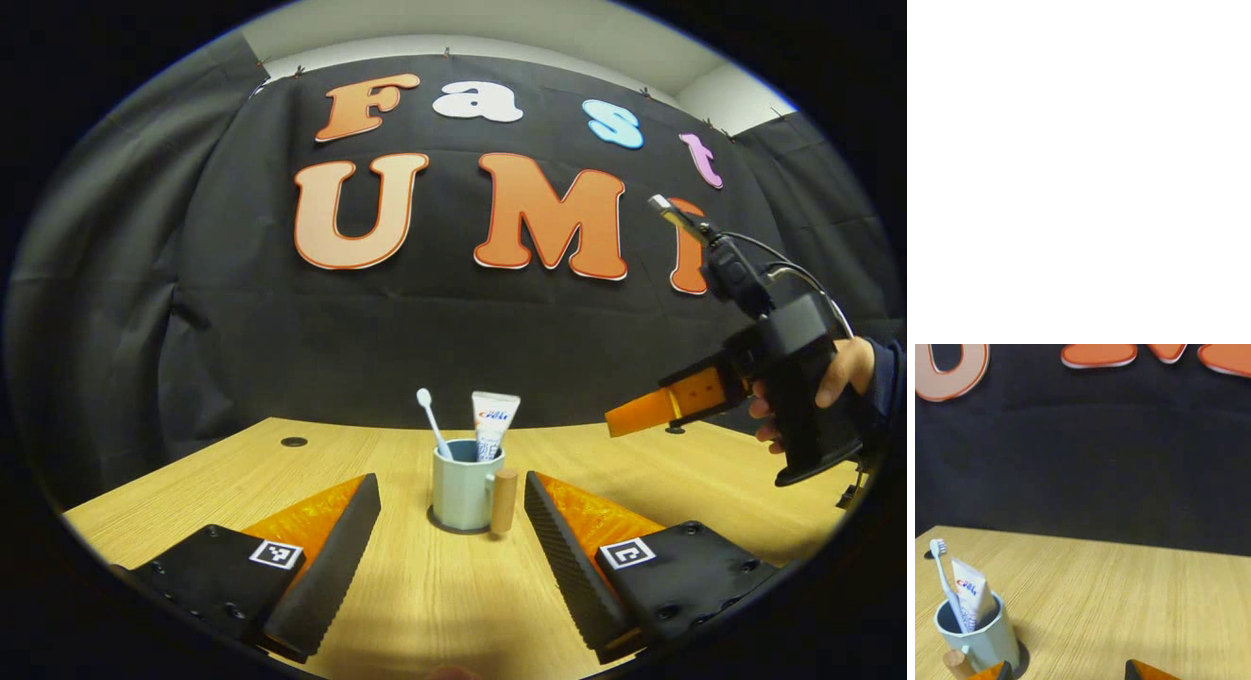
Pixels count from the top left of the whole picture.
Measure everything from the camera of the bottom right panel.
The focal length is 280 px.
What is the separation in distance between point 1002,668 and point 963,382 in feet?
1.776

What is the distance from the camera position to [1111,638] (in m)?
0.353

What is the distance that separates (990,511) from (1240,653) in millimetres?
585

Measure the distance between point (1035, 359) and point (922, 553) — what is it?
0.632m

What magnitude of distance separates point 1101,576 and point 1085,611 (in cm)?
10.9

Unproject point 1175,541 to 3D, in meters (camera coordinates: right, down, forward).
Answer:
(0.176, 0.060, 0.493)

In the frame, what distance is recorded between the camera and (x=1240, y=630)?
33.1cm

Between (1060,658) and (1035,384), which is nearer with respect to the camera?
(1060,658)

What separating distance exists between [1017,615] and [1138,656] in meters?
0.215

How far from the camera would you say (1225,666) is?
10.60 inches

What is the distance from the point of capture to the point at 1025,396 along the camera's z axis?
1.405ft

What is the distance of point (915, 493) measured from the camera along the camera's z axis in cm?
65.4

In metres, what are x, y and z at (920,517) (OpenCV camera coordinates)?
(-0.473, 0.002, 0.695)

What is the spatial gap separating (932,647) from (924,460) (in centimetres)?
49.2

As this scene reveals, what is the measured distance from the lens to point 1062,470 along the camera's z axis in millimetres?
488

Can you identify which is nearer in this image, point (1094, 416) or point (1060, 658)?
point (1060, 658)

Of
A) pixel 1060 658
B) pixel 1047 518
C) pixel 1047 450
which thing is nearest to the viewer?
pixel 1060 658

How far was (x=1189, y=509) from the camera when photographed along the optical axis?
446 millimetres

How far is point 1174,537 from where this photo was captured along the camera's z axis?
0.487 meters

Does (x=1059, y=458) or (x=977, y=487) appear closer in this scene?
(x=1059, y=458)

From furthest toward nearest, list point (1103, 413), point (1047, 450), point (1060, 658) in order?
1. point (1047, 450)
2. point (1103, 413)
3. point (1060, 658)

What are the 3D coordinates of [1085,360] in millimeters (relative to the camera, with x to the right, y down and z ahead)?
(8, -273, 363)

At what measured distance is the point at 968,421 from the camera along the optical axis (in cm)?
48.8
